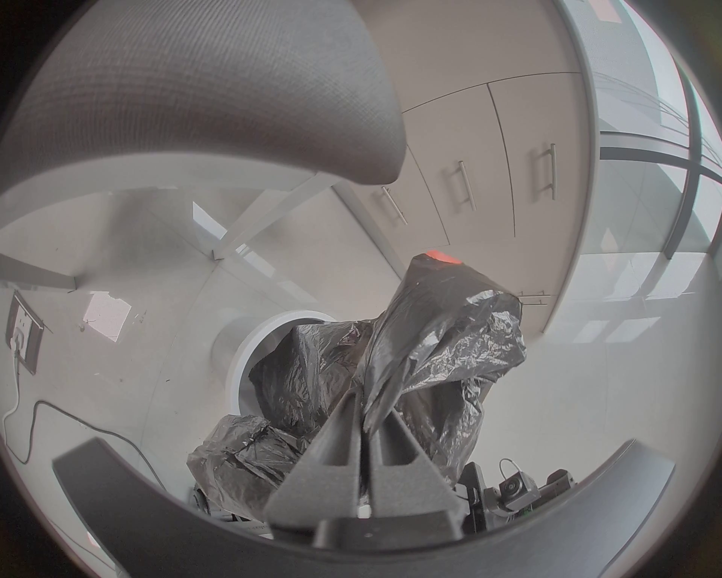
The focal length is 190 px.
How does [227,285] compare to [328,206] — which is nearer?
[227,285]

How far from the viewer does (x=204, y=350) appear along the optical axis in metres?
0.342

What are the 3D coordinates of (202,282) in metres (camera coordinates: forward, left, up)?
(0.350, 0.342, 0.015)

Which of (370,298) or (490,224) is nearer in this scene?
(490,224)

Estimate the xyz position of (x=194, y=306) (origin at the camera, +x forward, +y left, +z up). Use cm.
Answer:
(33.4, 35.3, -3.6)

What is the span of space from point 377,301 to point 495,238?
21.14 inches

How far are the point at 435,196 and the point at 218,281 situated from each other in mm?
608

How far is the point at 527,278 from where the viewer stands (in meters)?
0.622

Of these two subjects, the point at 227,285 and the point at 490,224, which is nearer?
the point at 227,285

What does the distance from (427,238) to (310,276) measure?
1.401 feet

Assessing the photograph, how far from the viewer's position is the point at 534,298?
2.276 ft

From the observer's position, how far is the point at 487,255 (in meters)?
0.622

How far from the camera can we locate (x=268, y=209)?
17.7 centimetres

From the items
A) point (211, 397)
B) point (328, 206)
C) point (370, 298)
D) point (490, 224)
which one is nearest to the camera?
point (211, 397)

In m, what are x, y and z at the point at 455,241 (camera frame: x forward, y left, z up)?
(0.629, -0.331, 0.167)

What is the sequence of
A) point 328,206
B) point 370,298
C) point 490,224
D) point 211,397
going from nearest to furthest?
point 211,397
point 490,224
point 328,206
point 370,298

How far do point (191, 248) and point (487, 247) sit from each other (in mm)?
844

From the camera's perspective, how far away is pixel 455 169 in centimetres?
42.1

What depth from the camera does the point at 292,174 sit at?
113 millimetres

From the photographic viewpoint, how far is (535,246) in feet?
1.627

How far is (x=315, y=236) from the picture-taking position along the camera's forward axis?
23.96 inches

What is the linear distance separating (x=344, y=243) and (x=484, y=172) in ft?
1.670

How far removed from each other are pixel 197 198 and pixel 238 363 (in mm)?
389
